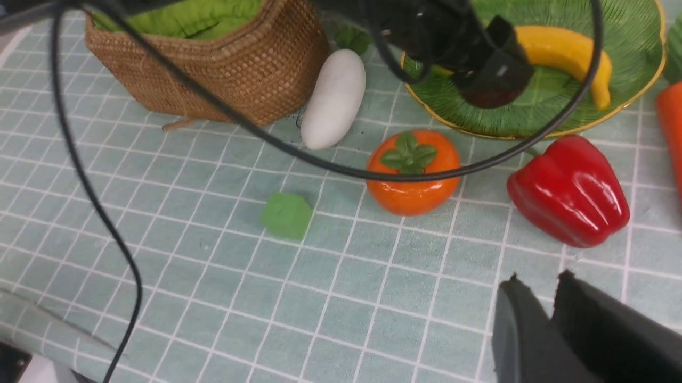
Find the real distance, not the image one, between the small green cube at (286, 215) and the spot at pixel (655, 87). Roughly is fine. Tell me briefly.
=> Somewhere around 38 cm.
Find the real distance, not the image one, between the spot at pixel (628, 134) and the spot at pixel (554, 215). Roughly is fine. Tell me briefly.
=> Somewhere around 14 cm.
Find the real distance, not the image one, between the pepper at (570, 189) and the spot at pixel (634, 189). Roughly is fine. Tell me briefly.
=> Somewhere around 9 cm.
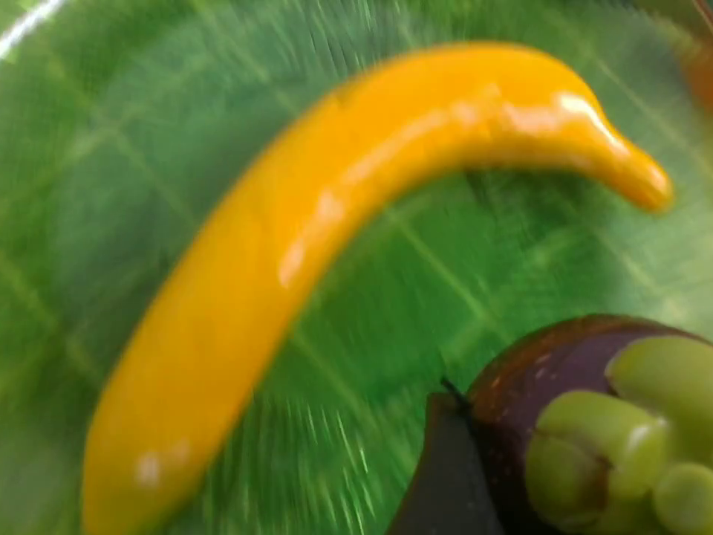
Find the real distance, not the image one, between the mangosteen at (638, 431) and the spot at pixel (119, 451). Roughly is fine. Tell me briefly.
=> Somewhere around 10 cm.
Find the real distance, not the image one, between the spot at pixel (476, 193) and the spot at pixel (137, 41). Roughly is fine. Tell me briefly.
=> Somewhere around 11 cm.
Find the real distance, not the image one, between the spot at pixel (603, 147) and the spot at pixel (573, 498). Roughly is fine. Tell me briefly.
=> Somewhere around 12 cm.
